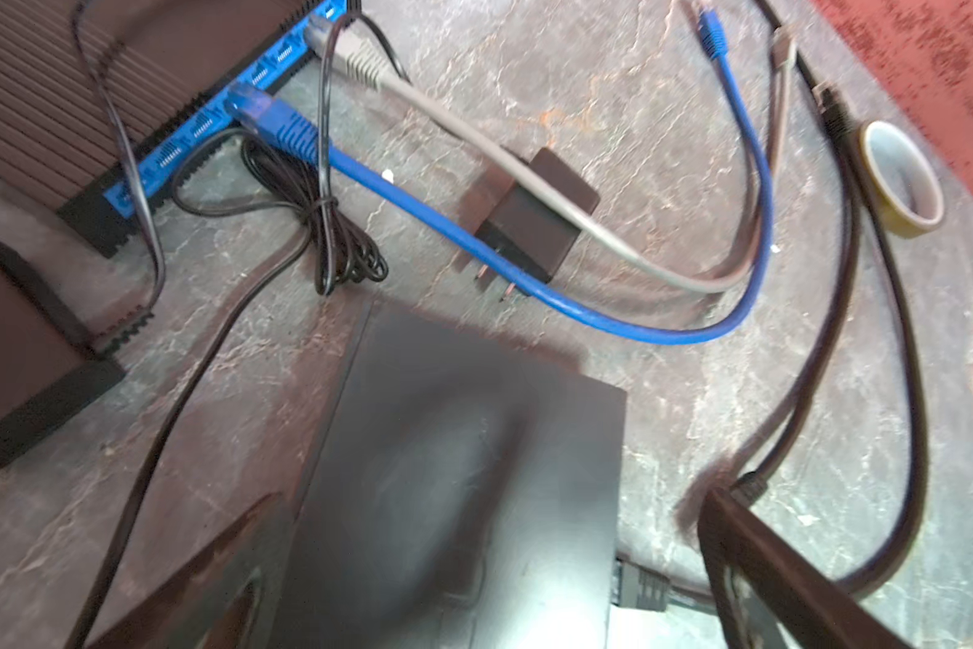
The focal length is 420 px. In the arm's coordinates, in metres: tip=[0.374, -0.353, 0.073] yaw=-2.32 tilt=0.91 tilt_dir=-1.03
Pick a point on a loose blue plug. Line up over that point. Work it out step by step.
Loose blue plug: at (709, 32)
Going straight down, the gripper lands at: (450, 504)
Error right in the image ≈ 0.181 m
Error up in the image ≈ 0.269 m
Image right, in the arm's axes = (cos(yaw), sin(yaw)) = (cos(-2.32), sin(-2.32)) = (-0.681, -0.732)
Image up, in the arm's axes = (-sin(yaw), cos(yaw)) = (0.732, -0.681)
Move = error right * image right + error up * image up = 0.181 * (-0.681, -0.732) + 0.269 * (0.732, -0.681) = (0.074, -0.316) m
Goal = tip + move = (0.374, -0.353) + (0.074, -0.316) = (0.448, -0.669) m
Length of the move = sqrt(0.074^2 + (-0.316)^2) = 0.325 m
Lined up already (within 0.02 m)? 0.325 >= 0.02, so no
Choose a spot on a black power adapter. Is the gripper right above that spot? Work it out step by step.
Black power adapter: at (537, 207)
Going straight down, the gripper lands at: (450, 504)
Error right in the image ≈ 0.033 m
Error up in the image ≈ 0.100 m
Image right, in the arm's axes = (cos(yaw), sin(yaw)) = (cos(-2.32), sin(-2.32)) = (-0.681, -0.732)
Image up, in the arm's axes = (-sin(yaw), cos(yaw)) = (0.732, -0.681)
Move = error right * image right + error up * image up = 0.033 * (-0.681, -0.732) + 0.100 * (0.732, -0.681) = (0.051, -0.092) m
Goal = tip + move = (0.374, -0.353) + (0.051, -0.092) = (0.425, -0.445) m
Length of the move = sqrt(0.051^2 + (-0.092)^2) = 0.105 m
Lined up (within 0.02 m)? 0.105 >= 0.02, so no
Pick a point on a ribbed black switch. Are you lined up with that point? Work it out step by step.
Ribbed black switch: at (68, 56)
Going straight down, the gripper lands at: (450, 504)
Error right in the image ≈ -0.123 m
Error up in the image ≈ 0.116 m
Image right, in the arm's axes = (cos(yaw), sin(yaw)) = (cos(-2.32), sin(-2.32)) = (-0.681, -0.732)
Image up, in the arm's axes = (-sin(yaw), cos(yaw)) = (0.732, -0.681)
Move = error right * image right + error up * image up = -0.123 * (-0.681, -0.732) + 0.116 * (0.732, -0.681) = (0.169, 0.011) m
Goal = tip + move = (0.374, -0.353) + (0.169, 0.011) = (0.543, -0.342) m
Length of the move = sqrt(0.169^2 + 0.011^2) = 0.169 m
Lined up (within 0.02 m)? 0.169 >= 0.02, so no
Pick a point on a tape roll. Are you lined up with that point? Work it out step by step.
Tape roll: at (902, 178)
Going straight down, the gripper lands at: (450, 504)
Error right in the image ≈ 0.365 m
Error up in the image ≈ 0.200 m
Image right, in the arm's axes = (cos(yaw), sin(yaw)) = (cos(-2.32), sin(-2.32)) = (-0.681, -0.732)
Image up, in the arm's axes = (-sin(yaw), cos(yaw)) = (0.732, -0.681)
Move = error right * image right + error up * image up = 0.365 * (-0.681, -0.732) + 0.200 * (0.732, -0.681) = (-0.102, -0.403) m
Goal = tip + move = (0.374, -0.353) + (-0.102, -0.403) = (0.272, -0.756) m
Length of the move = sqrt((-0.102)^2 + (-0.403)^2) = 0.416 m
Lined up (within 0.02 m)? 0.416 >= 0.02, so no
